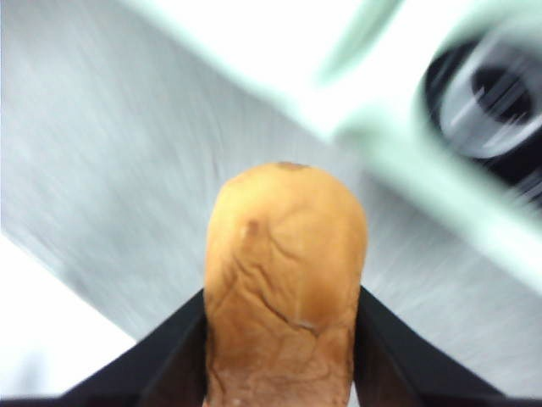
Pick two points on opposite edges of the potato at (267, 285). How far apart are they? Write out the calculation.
Physical span ≈ 4.0 cm
Edge pixels: (204, 282), (359, 290)
Span in pixels = √((359 - 204)² + (290 - 282)²) = 155 px
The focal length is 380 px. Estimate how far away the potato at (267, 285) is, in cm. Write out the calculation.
Distance = focal length × physical span / span in pixels = 380 × 4.0 / 155 = 9.8 cm
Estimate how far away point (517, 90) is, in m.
0.126
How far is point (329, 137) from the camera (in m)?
0.217
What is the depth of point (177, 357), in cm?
8.4
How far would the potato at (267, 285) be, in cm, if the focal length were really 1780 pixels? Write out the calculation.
Distance = focal length × physical span / span in pixels = 1780 × 4.0 / 155 = 45.9 cm
